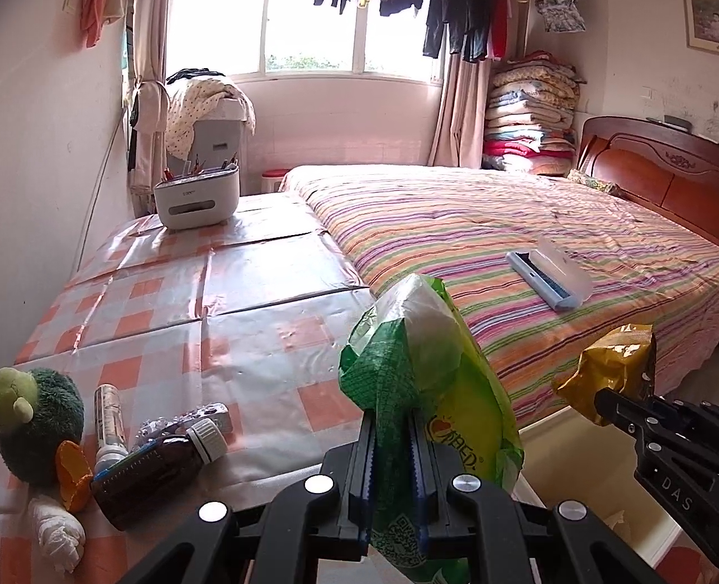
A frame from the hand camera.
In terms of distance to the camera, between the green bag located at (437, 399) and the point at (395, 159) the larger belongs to the point at (395, 159).
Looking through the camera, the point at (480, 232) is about 67.1 cm away.
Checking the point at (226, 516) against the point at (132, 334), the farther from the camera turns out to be the point at (132, 334).
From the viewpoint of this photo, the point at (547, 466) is 27.2 cm away.
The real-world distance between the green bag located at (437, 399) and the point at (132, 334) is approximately 41.0 cm.
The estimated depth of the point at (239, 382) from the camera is 30.5 cm.
